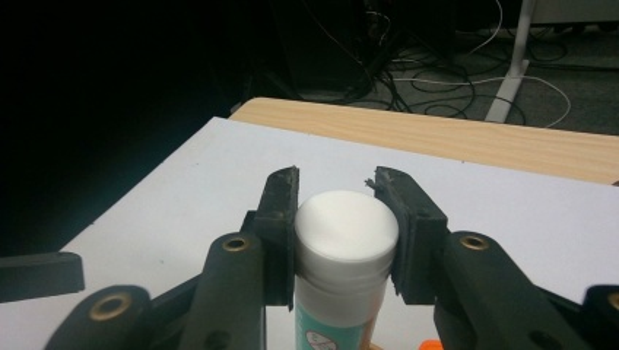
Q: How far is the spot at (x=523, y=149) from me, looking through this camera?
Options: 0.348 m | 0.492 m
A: 0.348 m
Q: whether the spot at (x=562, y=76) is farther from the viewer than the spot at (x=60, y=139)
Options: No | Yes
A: Yes
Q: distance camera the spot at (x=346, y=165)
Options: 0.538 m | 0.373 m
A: 0.373 m
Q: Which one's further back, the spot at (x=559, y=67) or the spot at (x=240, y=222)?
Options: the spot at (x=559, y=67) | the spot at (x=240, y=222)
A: the spot at (x=559, y=67)
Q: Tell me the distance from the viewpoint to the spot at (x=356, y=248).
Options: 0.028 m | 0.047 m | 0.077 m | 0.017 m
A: 0.077 m
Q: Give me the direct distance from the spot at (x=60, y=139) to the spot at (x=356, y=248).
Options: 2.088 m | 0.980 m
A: 0.980 m
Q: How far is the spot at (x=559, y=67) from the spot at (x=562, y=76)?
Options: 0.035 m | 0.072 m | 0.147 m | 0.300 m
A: 0.072 m
